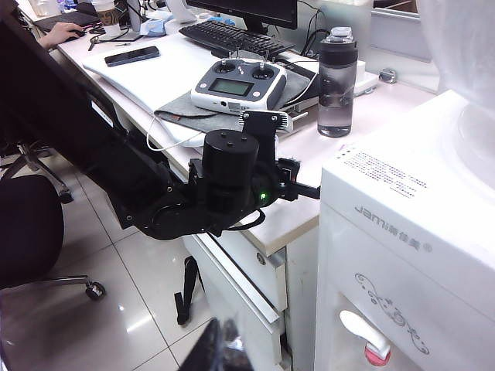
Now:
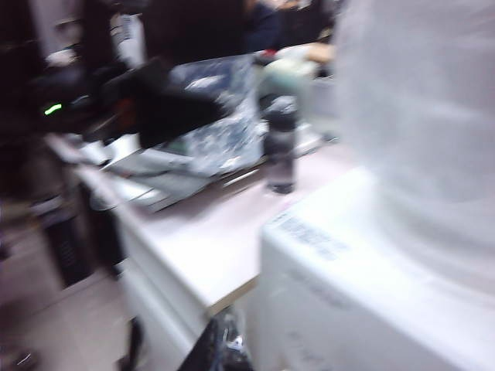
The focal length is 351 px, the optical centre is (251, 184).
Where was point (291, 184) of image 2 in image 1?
[347, 126]
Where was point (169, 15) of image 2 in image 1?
out of view
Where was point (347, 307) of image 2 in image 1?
[425, 247]
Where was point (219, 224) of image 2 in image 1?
hidden
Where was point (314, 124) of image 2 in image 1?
[369, 61]
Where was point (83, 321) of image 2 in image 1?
[141, 259]
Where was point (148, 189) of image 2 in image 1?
[197, 133]
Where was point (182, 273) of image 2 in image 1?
hidden
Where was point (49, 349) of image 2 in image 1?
[113, 283]
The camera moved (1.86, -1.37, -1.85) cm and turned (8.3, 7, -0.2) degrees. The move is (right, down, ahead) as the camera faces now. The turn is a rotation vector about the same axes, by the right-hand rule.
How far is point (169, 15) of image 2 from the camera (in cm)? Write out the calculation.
In image 1: out of view, so can't triangulate
Estimated depth ≈ 105.5 cm
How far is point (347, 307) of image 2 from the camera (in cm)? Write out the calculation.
In image 1: (425, 247)
Lens distortion: small
Corrected for the turn = (425, 247) rotated by (-8.3, -7, 0.2) degrees = (379, 297)
Disparity in x = 379 − 347 = 32 px
Pixels from centre = 379 − 251 = 128 px
Depth = (focal length × move right − pixels from centre × move ahead) / disparity = (351 × 1.86 − 128 × (-1.85)) / 32 = (652.86 − (-236.8)) / 32 = 889.66 / 32 = 27.8 cm
